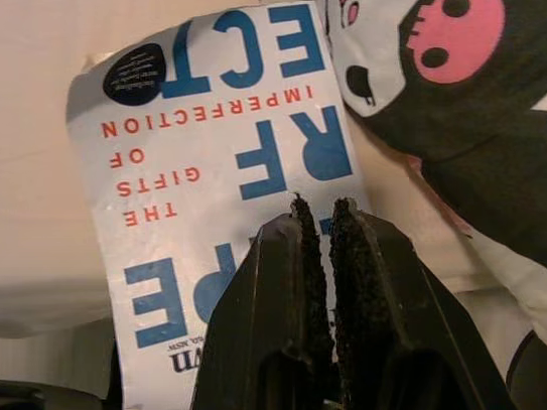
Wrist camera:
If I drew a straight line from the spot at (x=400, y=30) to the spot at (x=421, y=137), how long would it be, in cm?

4.8 cm or so.

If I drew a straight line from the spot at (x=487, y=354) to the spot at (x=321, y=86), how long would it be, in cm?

16.9 cm or so.

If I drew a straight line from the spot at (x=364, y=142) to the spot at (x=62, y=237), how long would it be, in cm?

18.3 cm or so.

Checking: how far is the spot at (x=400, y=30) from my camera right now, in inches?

It's roughly 6.6 in from the lens.

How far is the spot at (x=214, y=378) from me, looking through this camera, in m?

The camera is 0.062 m from the spot at (x=214, y=378).

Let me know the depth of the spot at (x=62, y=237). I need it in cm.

About 24.1 cm.

